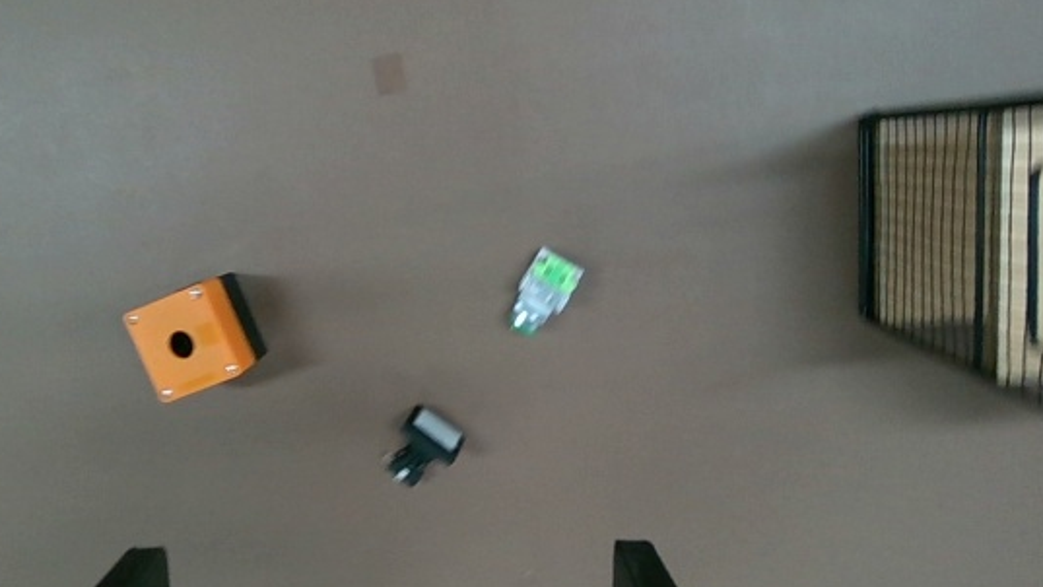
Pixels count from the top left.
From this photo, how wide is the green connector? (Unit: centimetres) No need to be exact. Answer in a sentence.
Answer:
The green connector measures 4 cm across.
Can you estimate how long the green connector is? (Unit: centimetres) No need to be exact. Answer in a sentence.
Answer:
The overall length of the green connector works out to 7 cm.
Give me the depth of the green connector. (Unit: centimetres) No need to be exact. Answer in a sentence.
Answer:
The green connector lies at roughly 58 cm from the camera.
